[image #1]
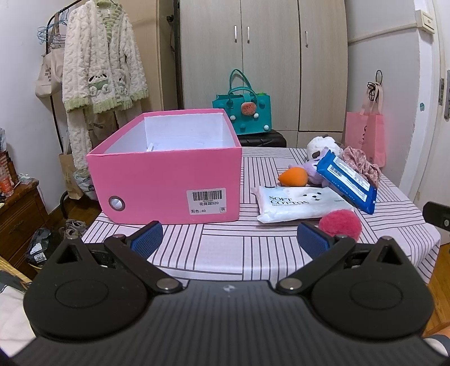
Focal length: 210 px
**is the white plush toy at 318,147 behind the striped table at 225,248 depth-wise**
yes

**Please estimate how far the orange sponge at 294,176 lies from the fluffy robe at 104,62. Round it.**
41 inches

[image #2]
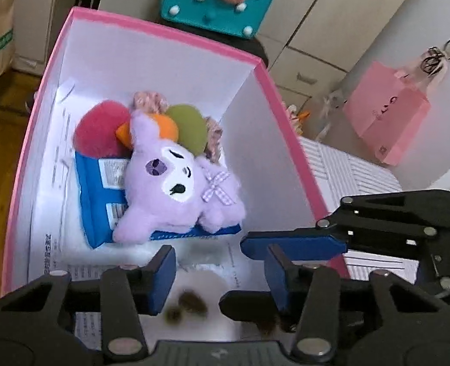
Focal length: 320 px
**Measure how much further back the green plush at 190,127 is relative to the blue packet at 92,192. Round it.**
3 inches

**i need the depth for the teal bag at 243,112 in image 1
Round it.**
40 inches

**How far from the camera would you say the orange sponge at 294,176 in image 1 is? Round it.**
14 inches

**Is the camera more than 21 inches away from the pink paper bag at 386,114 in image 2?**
yes

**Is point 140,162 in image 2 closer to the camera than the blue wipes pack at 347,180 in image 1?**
yes

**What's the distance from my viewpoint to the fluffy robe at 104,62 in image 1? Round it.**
32 inches

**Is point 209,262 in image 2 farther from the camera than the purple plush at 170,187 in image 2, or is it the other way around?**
point 209,262 in image 2

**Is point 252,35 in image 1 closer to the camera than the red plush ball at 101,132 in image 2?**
no

